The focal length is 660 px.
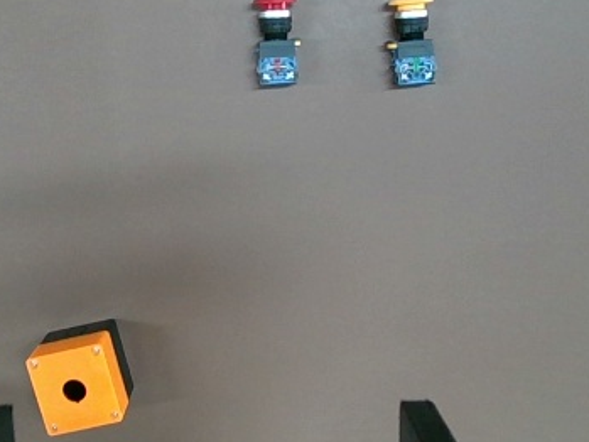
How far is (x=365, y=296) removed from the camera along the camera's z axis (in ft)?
2.13

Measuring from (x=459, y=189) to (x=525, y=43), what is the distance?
0.15 metres

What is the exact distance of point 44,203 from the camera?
609 millimetres

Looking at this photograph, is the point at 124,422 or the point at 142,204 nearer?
the point at 142,204

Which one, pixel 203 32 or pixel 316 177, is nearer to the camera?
pixel 203 32

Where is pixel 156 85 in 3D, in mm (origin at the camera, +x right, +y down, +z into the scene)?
(-128, -126, 590)

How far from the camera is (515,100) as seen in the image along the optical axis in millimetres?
614

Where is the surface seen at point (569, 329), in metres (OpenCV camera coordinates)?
(0.270, 0.106, 0.670)

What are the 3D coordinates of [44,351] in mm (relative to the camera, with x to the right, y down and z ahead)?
(-229, 119, 591)

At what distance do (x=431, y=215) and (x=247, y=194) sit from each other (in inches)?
6.95

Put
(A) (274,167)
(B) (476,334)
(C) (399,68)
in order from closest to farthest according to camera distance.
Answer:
(C) (399,68), (A) (274,167), (B) (476,334)

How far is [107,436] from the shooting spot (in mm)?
668

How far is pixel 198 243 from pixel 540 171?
33.2 cm

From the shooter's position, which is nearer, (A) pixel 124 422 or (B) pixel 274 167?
(B) pixel 274 167

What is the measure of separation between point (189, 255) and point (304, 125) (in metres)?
0.17

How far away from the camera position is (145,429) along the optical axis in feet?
2.19

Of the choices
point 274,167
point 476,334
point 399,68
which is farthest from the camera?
point 476,334

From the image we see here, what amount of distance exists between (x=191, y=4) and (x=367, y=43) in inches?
6.44

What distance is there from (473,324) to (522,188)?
0.14m

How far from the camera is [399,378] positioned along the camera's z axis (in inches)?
26.44

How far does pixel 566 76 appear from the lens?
61.1cm

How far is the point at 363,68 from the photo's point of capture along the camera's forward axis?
1.963 feet

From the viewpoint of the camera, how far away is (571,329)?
26.37 inches
